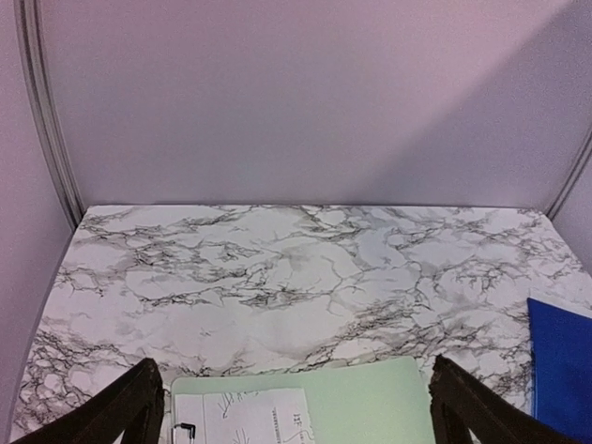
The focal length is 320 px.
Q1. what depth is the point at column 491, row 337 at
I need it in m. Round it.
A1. 0.42

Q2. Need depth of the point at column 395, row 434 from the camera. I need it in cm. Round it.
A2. 31

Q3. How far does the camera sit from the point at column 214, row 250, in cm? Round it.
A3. 49

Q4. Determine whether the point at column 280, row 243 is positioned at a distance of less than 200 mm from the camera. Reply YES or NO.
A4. NO

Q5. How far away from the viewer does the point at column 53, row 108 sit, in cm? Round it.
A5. 39

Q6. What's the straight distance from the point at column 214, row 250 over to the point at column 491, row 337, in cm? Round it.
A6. 46

